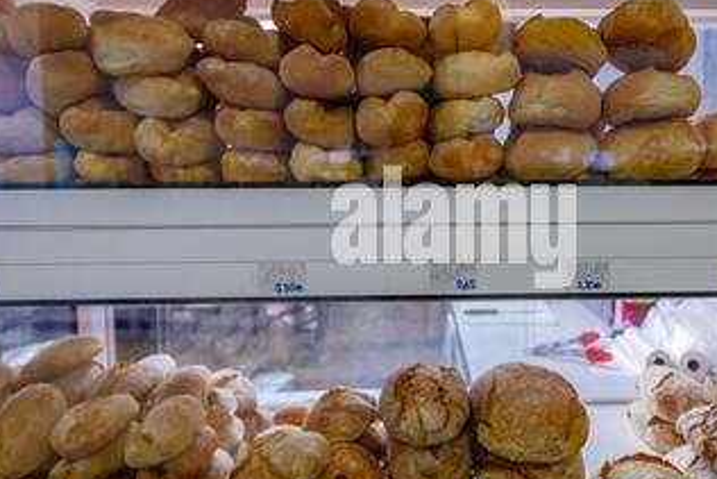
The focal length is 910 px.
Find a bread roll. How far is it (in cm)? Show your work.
Location: (529, 414)
Edges: (473, 391), (586, 439)
Size in pixels = √((586 − 473)² + (439 − 391)²) = 123 px
Physical size ≈ 15.9 cm
Distance = focal length × physical size ÷ size in pixels = 910 × 15.9 ÷ 123 = 117.6 cm
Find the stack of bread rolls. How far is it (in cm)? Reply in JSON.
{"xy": [468, 89], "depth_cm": 117.5}
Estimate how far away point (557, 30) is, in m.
1.187
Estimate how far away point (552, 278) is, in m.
1.168
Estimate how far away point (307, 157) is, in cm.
116.0
